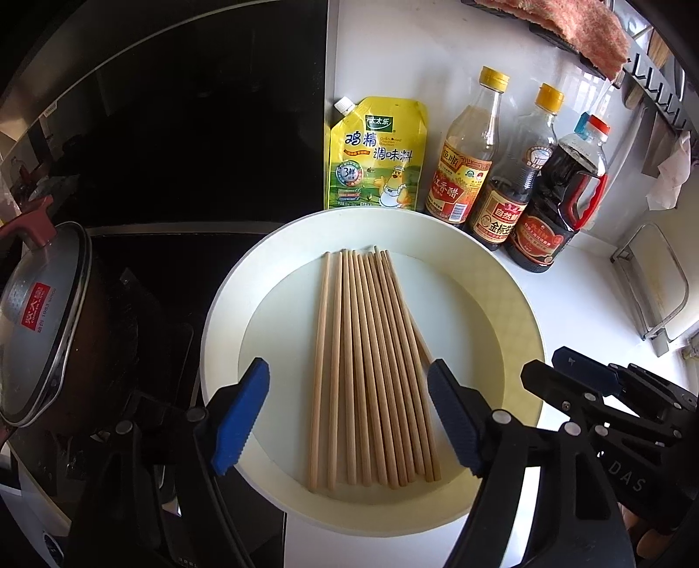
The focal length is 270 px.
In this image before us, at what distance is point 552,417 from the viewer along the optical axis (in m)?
0.23

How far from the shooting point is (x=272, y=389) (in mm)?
217

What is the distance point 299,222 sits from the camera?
9.83 inches

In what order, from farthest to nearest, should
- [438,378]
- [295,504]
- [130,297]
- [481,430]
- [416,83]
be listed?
[416,83] → [130,297] → [295,504] → [438,378] → [481,430]

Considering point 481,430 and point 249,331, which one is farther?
point 249,331

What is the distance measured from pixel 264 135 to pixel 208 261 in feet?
0.58

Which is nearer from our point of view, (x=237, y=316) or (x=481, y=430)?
(x=481, y=430)

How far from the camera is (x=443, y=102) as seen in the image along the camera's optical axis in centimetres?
26.2

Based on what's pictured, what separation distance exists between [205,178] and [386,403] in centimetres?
33.0

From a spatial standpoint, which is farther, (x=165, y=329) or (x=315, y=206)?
(x=315, y=206)

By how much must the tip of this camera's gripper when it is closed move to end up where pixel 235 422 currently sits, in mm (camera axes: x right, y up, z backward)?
(-38, -9, 54)

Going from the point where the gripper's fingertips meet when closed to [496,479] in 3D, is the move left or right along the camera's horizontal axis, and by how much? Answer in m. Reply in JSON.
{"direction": "right", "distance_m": 0.037}

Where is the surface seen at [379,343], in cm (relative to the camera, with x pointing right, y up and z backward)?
(2.9, -4.7, -24.5)

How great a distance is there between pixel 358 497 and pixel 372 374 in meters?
0.11

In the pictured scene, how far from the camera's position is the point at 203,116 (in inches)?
8.40

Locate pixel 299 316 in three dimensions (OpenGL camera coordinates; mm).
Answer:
(-48, -23, -258)

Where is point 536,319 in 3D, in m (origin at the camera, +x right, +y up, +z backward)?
(0.176, -0.025, -0.206)

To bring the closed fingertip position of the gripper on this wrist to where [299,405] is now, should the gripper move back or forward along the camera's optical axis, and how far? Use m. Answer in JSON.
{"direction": "forward", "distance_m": 0.080}

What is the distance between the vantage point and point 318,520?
0.381ft

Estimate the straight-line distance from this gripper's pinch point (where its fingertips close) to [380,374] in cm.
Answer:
10.7

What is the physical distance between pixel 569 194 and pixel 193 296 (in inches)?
19.54

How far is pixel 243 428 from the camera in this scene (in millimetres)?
81

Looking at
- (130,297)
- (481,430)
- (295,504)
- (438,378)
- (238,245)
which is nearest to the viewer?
(481,430)

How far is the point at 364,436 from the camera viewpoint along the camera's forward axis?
0.20 metres

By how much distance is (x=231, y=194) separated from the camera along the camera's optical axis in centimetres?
30.6

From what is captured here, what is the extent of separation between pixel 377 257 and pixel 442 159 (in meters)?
0.15

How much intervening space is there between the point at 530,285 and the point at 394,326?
0.807 feet
